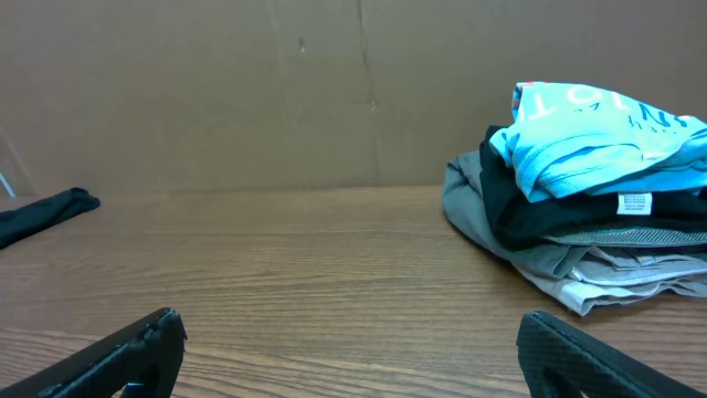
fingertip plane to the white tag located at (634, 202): 20.0 centimeters
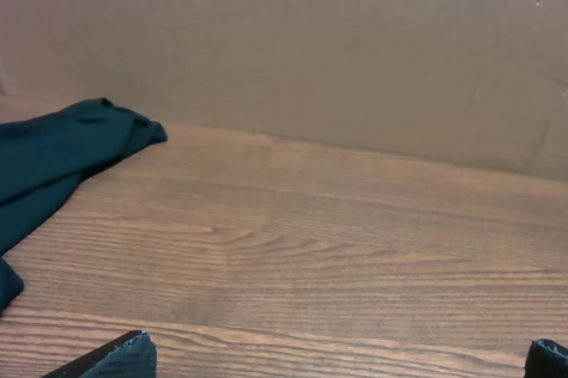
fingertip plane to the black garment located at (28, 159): 29.5 centimeters
